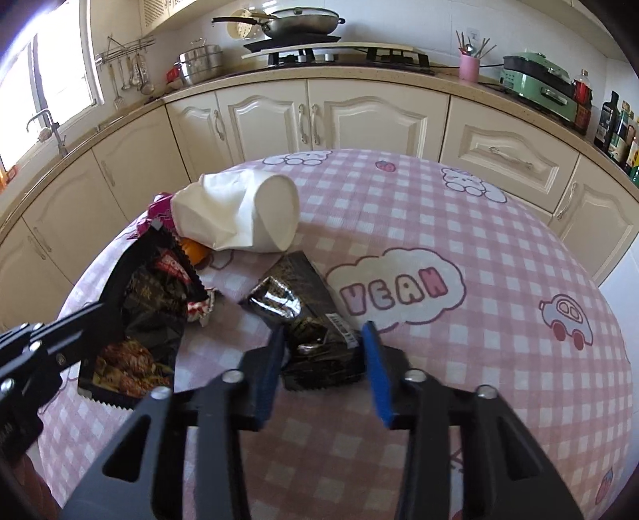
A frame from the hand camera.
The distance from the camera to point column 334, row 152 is 27.1 centimetres.
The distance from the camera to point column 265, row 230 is 14.0 centimetres.
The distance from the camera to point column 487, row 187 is 21.6 centimetres.
